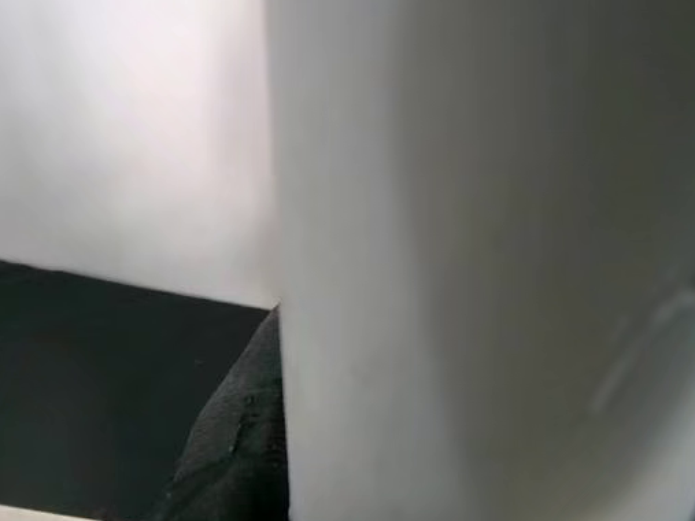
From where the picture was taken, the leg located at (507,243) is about 13.1 cm away.
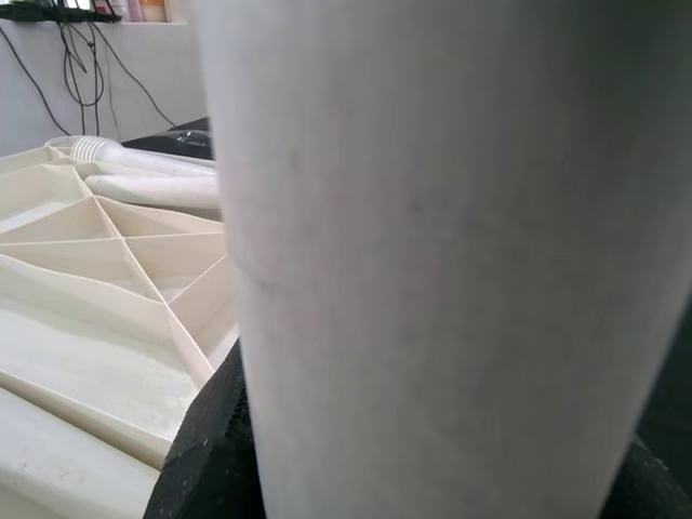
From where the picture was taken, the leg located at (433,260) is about 4.7 cm away.
